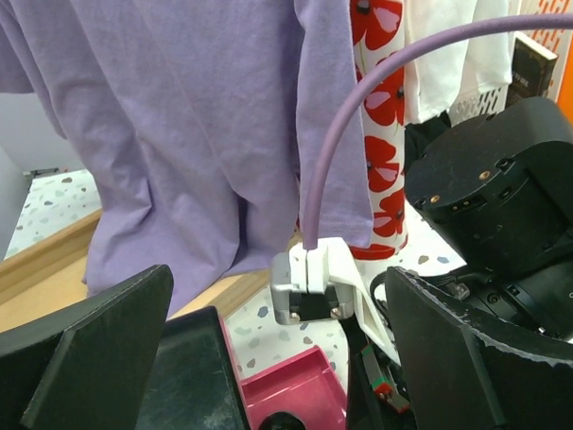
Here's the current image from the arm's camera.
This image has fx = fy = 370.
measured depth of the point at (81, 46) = 34.1 centimetres
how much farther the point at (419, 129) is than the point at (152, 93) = 29.6 centimetres
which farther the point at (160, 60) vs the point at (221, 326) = The point at (160, 60)
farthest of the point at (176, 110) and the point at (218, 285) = The point at (218, 285)
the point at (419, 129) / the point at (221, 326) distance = 52.8 centimetres
